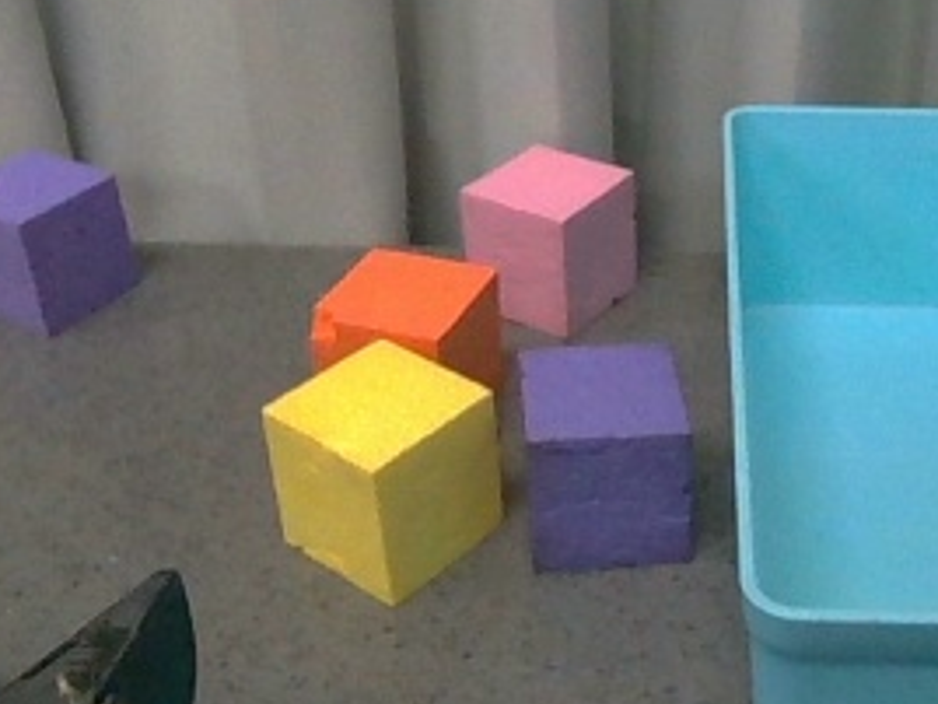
Hey, how wide's the yellow foam cube, in inches? Answer: Roughly 4 in
